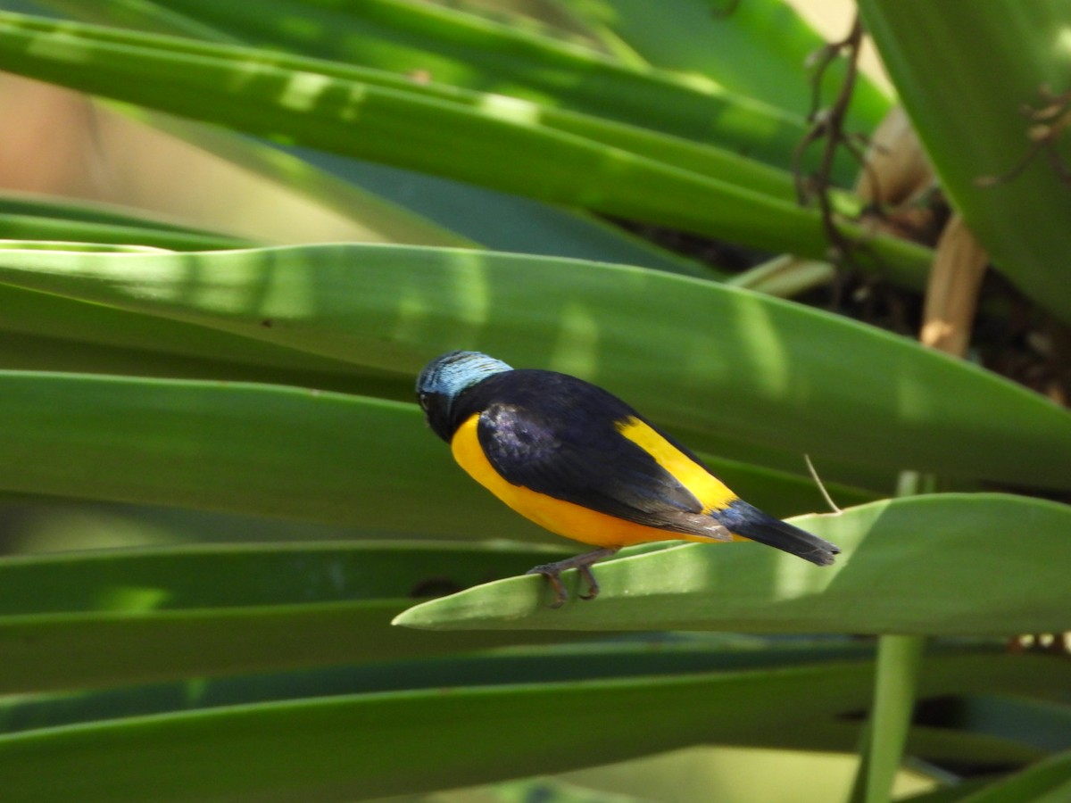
distance from camera to the bird: 16 in.
